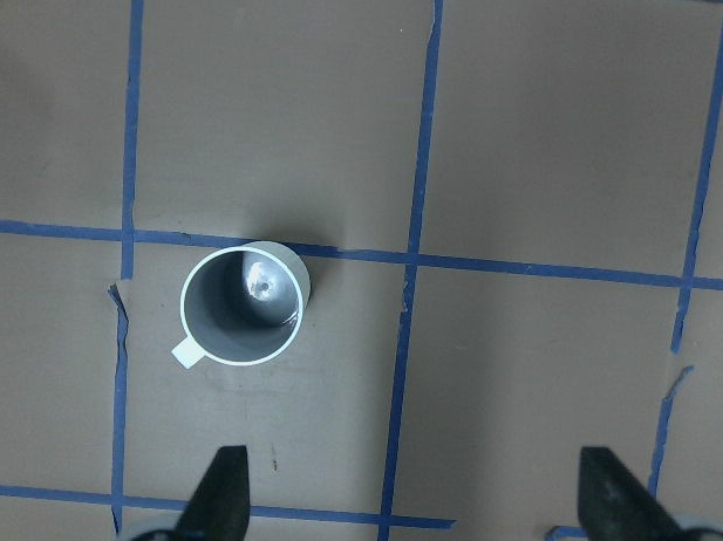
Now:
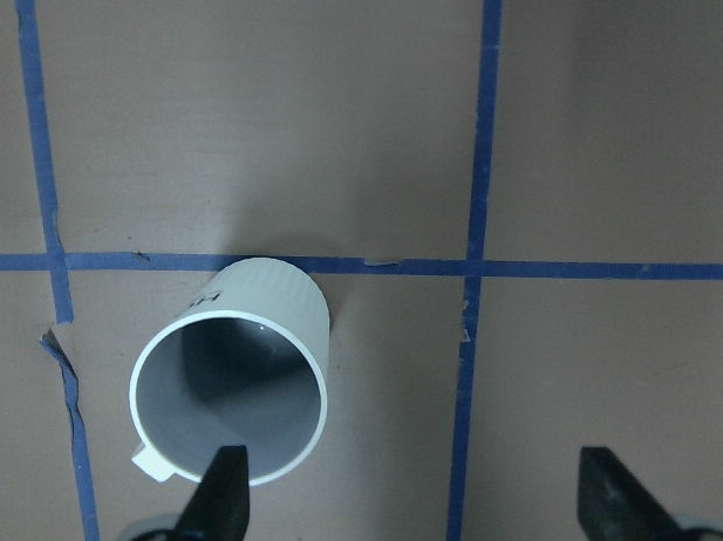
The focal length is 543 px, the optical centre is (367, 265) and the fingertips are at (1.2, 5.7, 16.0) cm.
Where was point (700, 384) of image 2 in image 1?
[571, 356]
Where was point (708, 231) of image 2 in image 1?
[572, 243]
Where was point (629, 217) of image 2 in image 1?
[518, 230]
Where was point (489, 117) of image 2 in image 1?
[425, 158]
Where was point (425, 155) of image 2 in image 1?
[382, 180]
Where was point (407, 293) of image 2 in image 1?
[365, 273]
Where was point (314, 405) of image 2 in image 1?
[292, 342]
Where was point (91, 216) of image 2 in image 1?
[156, 205]
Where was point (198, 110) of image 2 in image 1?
[235, 142]
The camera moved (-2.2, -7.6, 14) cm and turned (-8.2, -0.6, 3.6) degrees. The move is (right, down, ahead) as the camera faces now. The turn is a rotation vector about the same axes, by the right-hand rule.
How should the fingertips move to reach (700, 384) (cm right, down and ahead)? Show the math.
Match in image 1: (571, 356)
Lens distortion: small
With the camera's turn undone = (571, 356) rotated by (8.2, 0.6, -3.6) degrees = (578, 265)
Parallax in x = 578 - 700 = -122 px
Pixels from centre = 578 - 367 = 211 px
Depth = (focal length · move right - pixels from centre · move ahead) / parallax = (543 · (-2.2) - 211 · 14) / (-122) = (-1194.6 - 2954) / (-122) = -4148.6 / (-122) = 34.0 cm
Right of the camera = (x - centre x) · depth / focal length = (700 - 367) · 34.0 / 543 = 20.9 cm
Down from the camera = (y - centre y) · depth / focal length = (384 - 265) · 34.0 / 543 = 7.5 cm
From the fingertips = (right, down, depth) - fingertips = (20.9, 7.5, 34.0) - (1.2, 5.7, 16.0) = (19.7, 1.8, 18.0) cm
Between the fingers? no
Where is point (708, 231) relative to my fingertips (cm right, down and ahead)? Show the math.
Match in image 1: (572, 243)
Lens distortion: small
With the camera's turn undone = (572, 243) rotated by (8.2, 0.6, -3.6) degrees = (578, 151)
Parallax in x = 578 - 708 = -130 px
Pixels from centre = 578 - 367 = 211 px
Depth = (focal length · move right - pixels from centre · move ahead) / parallax = (543 · (-2.2) - 211 · 14) / (-130) = (-1194.6 - 2954) / (-130) = -4148.6 / (-130) = 31.9 cm
Right of the camera = (x - centre x) · depth / focal length = (708 - 367) · 31.9 / 543 = 20.0 cm
Down from the camera = (y - centre y) · depth / focal length = (231 - 265) · 31.9 / 543 = -2.0 cm
From the fingertips = (right, down, depth) - fingertips = (20.0, -2.0, 31.9) - (1.2, 5.7, 16.0) = (18.8, -7.7, 15.9) cm
Between the fingers? no
